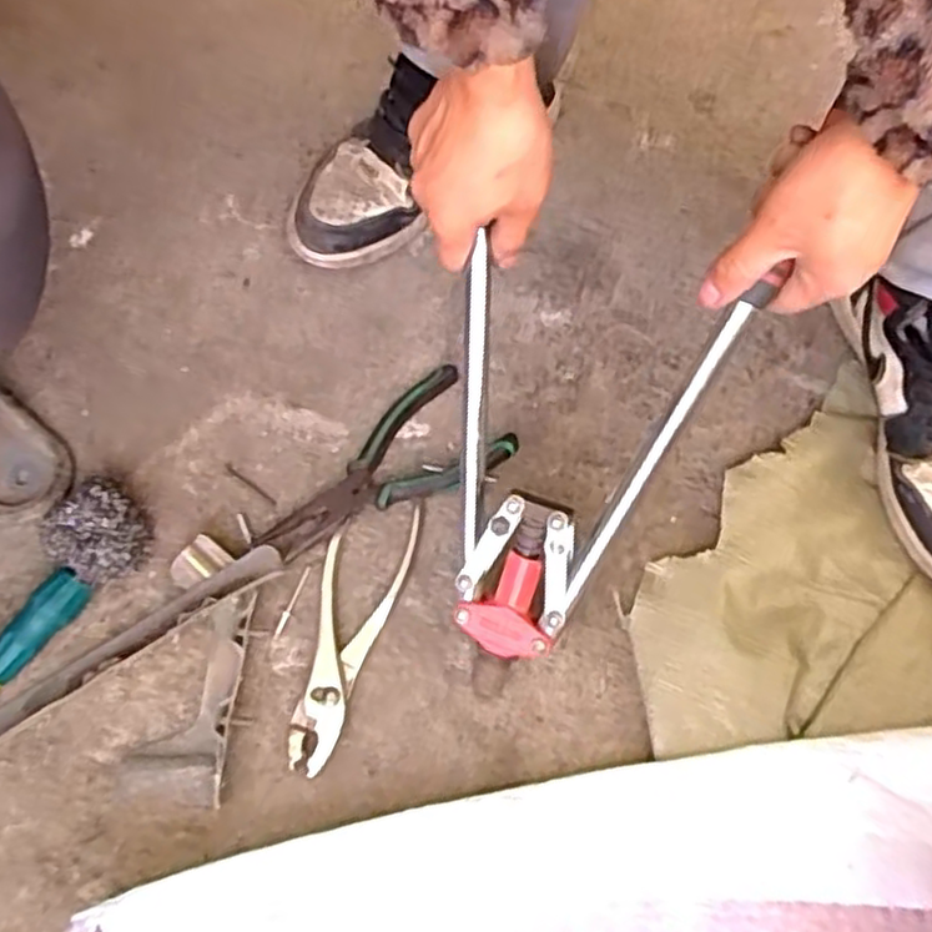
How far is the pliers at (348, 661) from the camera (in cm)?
57.3
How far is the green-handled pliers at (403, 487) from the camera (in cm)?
61.5
